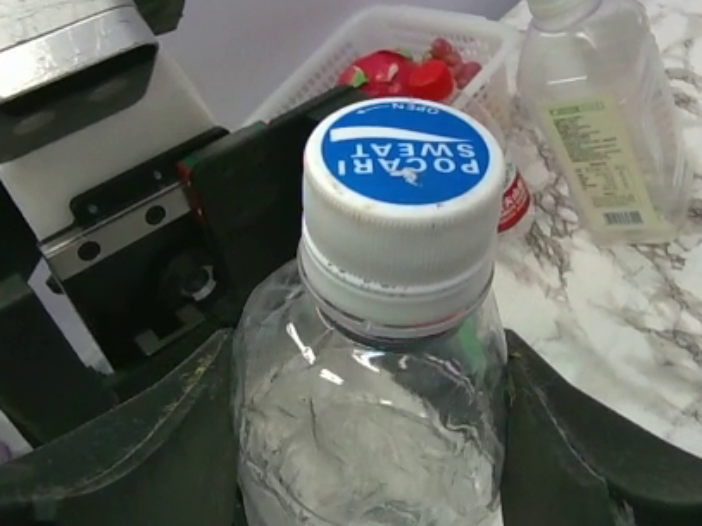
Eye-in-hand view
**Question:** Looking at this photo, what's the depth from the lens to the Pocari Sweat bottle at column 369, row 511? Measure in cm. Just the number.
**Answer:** 11.9

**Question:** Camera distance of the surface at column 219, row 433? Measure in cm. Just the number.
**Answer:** 11.8

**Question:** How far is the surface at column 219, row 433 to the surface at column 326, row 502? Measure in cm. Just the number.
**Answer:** 2.2

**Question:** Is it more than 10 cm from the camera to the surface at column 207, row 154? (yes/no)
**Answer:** yes

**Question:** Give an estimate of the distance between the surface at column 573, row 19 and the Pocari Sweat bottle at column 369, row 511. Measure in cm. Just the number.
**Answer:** 36.1

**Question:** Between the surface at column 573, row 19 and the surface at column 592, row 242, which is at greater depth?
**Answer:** surface at column 592, row 242

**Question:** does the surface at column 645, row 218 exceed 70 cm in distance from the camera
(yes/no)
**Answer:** no

